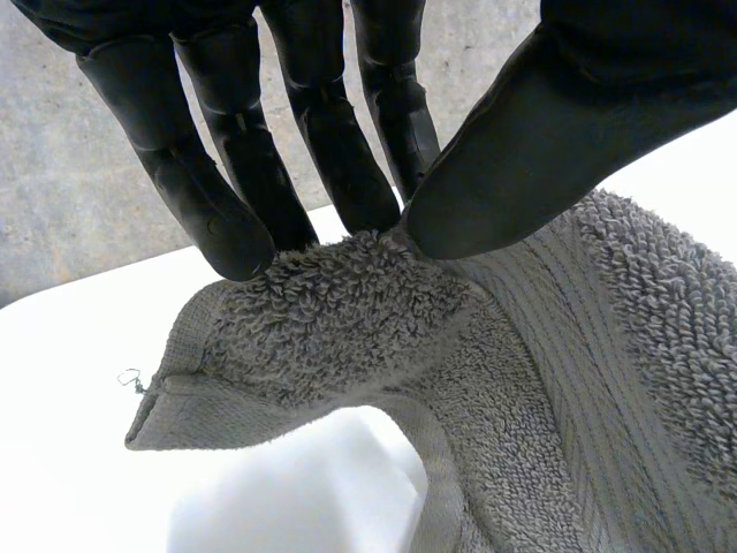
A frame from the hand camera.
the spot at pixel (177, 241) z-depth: 24 in
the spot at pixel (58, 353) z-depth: 16 in
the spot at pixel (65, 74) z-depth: 20 in
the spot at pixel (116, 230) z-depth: 23 in
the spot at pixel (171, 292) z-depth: 19 in
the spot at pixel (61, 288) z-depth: 22 in
